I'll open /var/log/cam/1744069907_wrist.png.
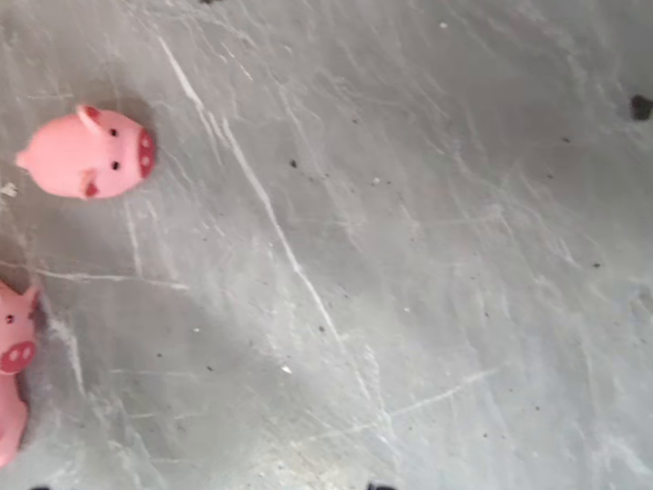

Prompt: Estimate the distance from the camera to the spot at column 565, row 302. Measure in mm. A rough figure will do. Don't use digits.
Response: two hundred eight millimetres

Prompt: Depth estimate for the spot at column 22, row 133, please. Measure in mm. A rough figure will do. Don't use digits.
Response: two hundred forty millimetres

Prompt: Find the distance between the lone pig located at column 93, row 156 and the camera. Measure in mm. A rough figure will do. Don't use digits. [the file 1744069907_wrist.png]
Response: two hundred seven millimetres

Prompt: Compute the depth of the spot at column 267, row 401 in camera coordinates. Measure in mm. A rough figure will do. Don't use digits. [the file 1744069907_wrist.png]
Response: two hundred twenty-nine millimetres

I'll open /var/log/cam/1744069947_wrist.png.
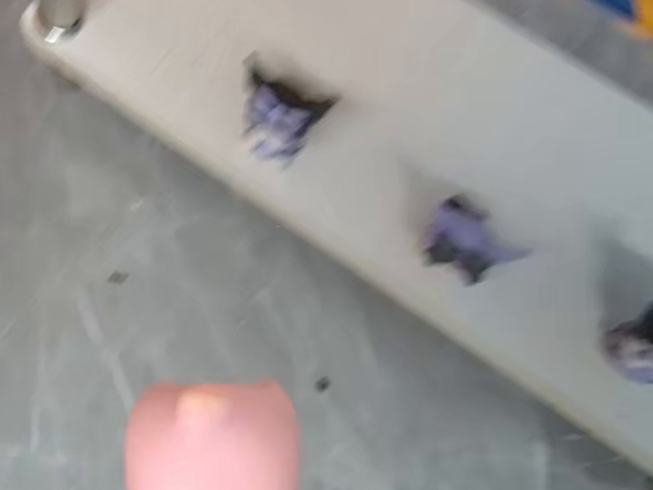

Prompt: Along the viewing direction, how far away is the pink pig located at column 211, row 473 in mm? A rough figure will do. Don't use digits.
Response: eighty-two millimetres

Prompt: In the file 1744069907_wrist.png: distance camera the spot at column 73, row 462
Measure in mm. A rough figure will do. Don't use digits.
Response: two hundred forty-eight millimetres

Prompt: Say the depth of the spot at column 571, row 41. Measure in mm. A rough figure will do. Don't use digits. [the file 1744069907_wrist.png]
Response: two hundred millimetres

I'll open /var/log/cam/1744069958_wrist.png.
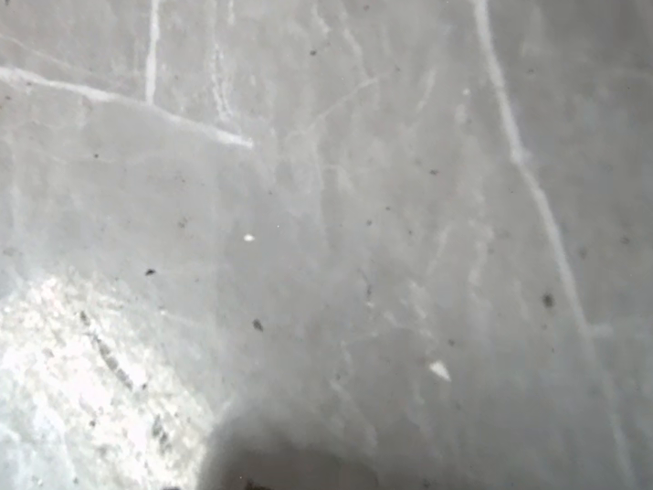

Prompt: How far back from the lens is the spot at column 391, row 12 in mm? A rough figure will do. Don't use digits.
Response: one hundred five millimetres

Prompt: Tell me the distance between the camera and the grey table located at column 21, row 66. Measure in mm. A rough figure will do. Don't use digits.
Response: one hundred nine millimetres

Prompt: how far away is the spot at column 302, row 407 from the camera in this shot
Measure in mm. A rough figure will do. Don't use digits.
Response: one hundred seven millimetres

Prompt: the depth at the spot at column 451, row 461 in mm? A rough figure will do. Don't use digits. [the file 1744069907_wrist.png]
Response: two hundred nineteen millimetres

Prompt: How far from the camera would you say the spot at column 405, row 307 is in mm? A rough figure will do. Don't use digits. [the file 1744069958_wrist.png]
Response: one hundred six millimetres

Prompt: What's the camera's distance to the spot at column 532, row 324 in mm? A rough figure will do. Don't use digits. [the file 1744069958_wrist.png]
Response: one hundred four millimetres

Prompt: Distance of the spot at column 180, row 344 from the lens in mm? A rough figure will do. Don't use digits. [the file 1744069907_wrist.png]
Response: two hundred thirty-four millimetres

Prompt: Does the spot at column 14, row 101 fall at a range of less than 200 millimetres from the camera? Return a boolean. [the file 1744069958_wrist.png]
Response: true

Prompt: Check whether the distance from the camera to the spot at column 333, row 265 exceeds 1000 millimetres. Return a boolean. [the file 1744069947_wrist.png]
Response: false

